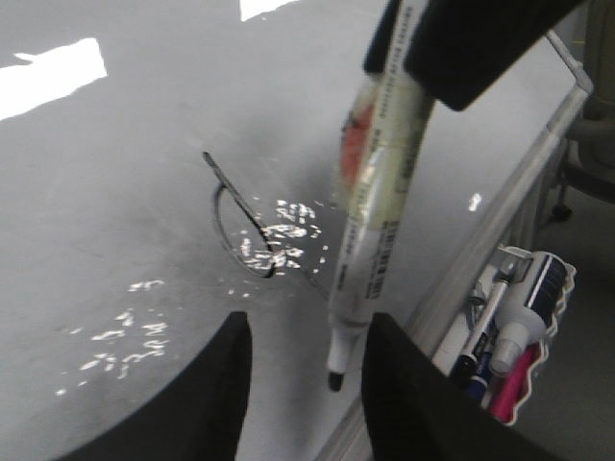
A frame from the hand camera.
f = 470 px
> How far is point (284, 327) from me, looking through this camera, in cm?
20.5 cm.
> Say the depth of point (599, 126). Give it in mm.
1132 mm.
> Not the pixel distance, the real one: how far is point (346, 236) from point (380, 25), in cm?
6.0 cm.
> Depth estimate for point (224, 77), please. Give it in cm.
23.6 cm.
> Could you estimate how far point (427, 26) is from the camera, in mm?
112 mm.
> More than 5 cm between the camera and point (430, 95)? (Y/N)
Y.
